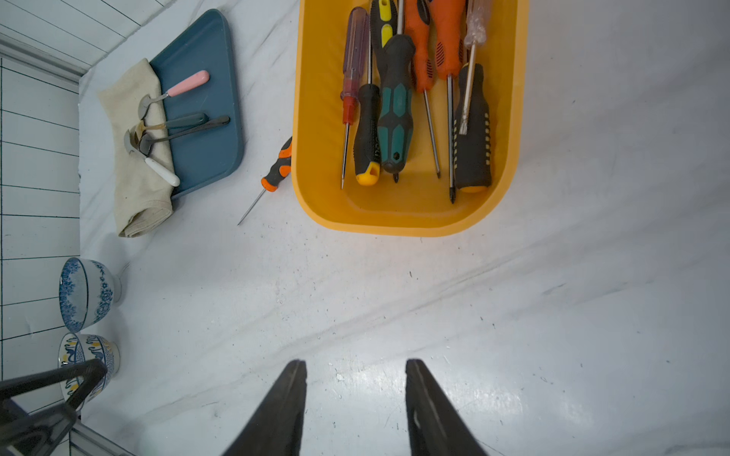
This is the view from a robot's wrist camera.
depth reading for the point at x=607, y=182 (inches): 7
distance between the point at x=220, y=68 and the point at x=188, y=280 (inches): 11
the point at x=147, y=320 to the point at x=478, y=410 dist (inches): 20
